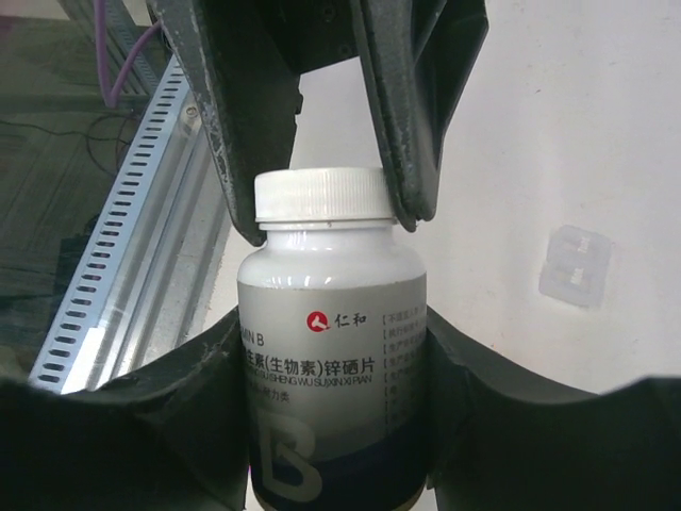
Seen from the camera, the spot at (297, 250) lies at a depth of 98 mm.
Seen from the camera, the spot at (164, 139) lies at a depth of 417 mm.
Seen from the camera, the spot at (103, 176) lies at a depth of 408 mm.
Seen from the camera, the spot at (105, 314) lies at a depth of 344 mm.
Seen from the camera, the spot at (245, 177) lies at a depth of 112 mm.
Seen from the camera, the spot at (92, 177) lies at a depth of 407 mm.
